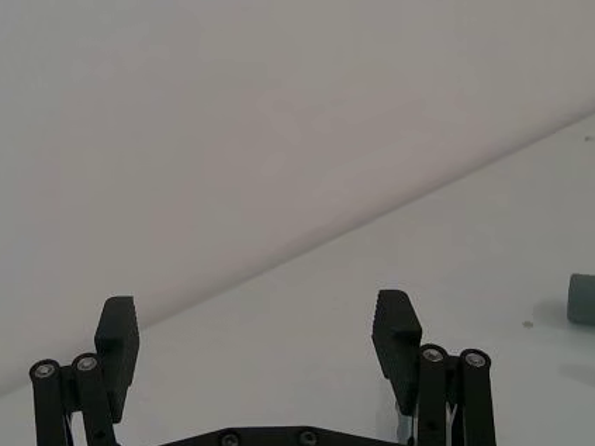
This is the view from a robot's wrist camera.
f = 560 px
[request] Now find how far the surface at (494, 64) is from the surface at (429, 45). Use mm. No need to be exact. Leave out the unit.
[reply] 83
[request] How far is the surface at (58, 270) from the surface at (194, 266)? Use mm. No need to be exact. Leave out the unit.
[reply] 100
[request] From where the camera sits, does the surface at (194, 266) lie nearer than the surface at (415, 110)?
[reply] yes
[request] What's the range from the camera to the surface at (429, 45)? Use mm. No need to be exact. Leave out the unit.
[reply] 456
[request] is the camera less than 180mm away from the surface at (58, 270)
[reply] no
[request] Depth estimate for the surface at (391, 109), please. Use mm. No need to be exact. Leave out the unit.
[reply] 459
